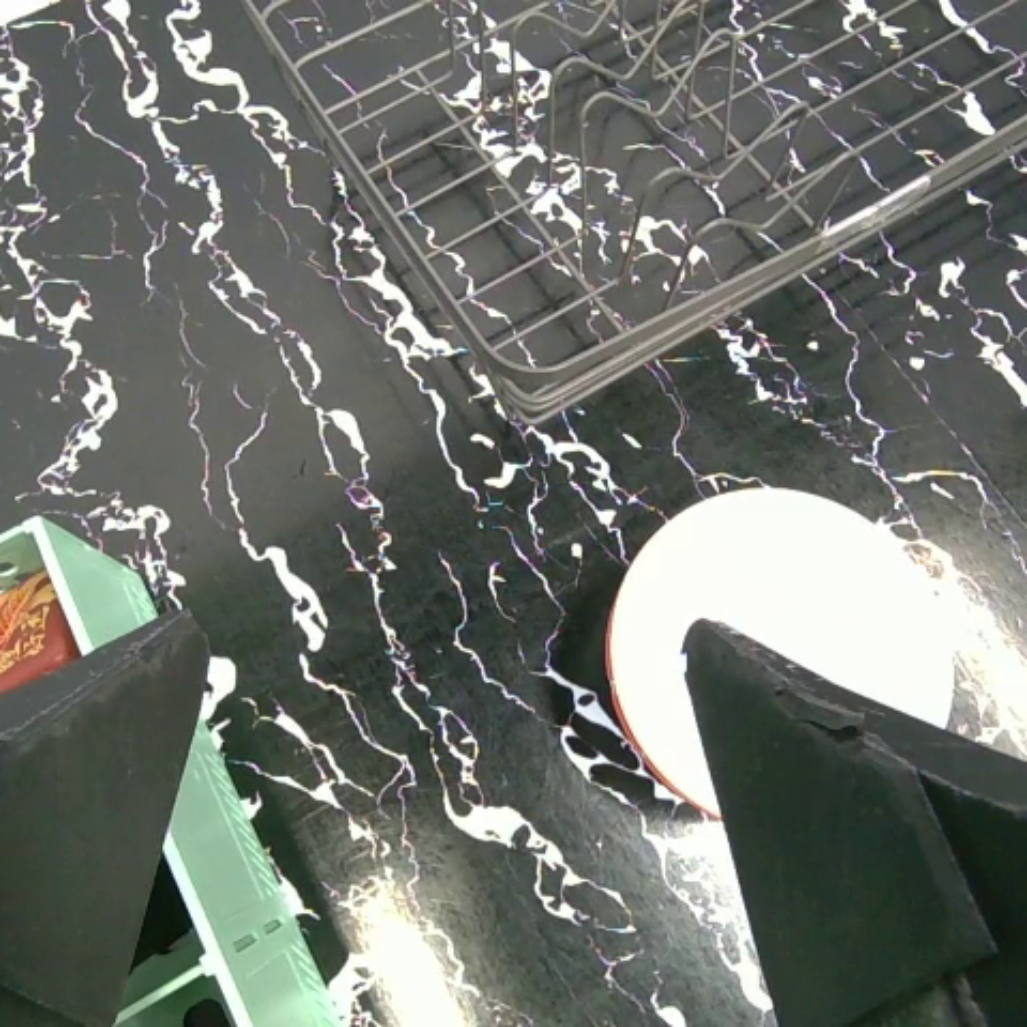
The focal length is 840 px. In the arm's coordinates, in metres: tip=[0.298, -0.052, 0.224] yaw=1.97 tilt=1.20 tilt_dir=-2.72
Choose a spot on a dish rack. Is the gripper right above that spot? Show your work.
Dish rack: at (593, 176)
Going straight down, the gripper lands at: (479, 734)
Gap right in the image: about 0.060 m
Gap up in the image: about 0.285 m
Image right, in the arm's axes = (cos(yaw), sin(yaw)) = (cos(1.97), sin(1.97)) = (-0.389, 0.921)
Image up, in the arm's axes = (-sin(yaw), cos(yaw)) = (-0.921, -0.389)
Move = gap right * image right + gap up * image up = 0.060 * (-0.389, 0.921) + 0.285 * (-0.921, -0.389) = (-0.286, -0.056) m
New position = tip + move = (0.298, -0.052) + (-0.286, -0.056) = (0.012, -0.108) m
Distance to move = sqrt((-0.286)^2 + (-0.056)^2) = 0.291 m
Lined up (within 0.02 m)? 0.291 >= 0.02, so no
